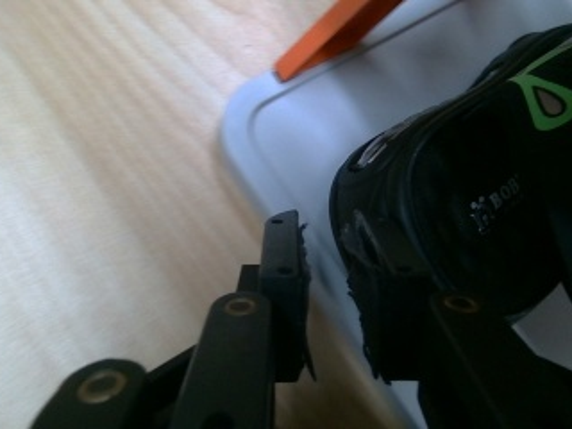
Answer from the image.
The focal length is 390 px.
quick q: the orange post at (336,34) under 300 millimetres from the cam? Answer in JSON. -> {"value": true}
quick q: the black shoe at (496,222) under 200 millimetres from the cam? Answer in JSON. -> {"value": true}
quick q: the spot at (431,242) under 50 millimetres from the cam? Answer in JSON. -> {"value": false}
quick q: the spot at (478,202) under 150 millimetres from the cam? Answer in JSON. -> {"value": true}
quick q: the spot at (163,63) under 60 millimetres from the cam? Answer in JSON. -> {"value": false}
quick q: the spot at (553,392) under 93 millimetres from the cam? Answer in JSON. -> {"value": true}
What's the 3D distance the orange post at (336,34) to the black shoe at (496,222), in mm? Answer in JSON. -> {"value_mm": 77}
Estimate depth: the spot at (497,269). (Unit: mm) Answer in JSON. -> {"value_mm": 89}
